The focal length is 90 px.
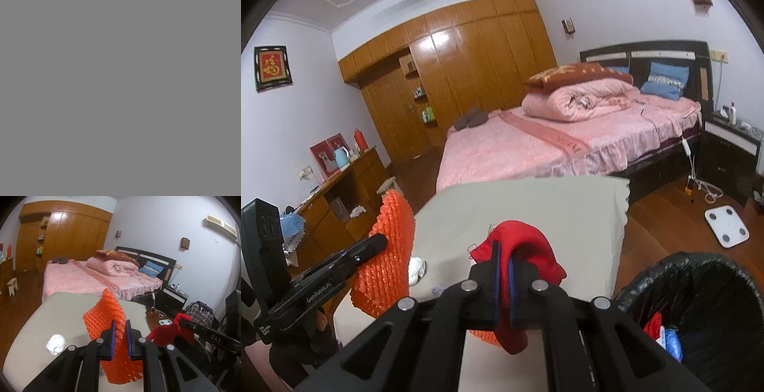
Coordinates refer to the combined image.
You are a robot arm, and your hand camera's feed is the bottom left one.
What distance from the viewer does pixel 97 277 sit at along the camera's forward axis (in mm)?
1054

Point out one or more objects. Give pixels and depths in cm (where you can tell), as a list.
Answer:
- plaid bag (200,313)
- pink bed (93,280): 96.8 cm
- crumpled white tissue (56,345): 19.6 cm
- black nightstand (172,300): 145.4 cm
- beige table (44,319): 28.1 cm

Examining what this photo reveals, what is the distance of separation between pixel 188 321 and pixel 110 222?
157.86 inches

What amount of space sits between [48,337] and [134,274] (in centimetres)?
157.2

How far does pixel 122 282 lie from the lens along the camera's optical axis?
114.4cm

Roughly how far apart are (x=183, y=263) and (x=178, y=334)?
75.91 inches

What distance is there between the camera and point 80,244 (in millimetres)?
2573

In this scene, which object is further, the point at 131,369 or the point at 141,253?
the point at 141,253

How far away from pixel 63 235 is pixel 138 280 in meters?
2.749

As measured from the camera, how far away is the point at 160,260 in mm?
1786

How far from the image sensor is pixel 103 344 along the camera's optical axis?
0.074 m

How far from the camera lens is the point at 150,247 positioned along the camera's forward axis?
1918 mm

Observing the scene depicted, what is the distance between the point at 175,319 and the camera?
167 mm

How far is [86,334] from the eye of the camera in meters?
0.305

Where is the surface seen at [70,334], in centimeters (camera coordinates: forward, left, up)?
(28.0, 18.0, -12.7)

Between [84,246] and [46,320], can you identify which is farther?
[84,246]

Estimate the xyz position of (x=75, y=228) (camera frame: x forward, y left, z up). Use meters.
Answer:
(2.123, 1.463, 2.303)

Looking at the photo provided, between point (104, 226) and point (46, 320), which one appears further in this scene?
point (104, 226)
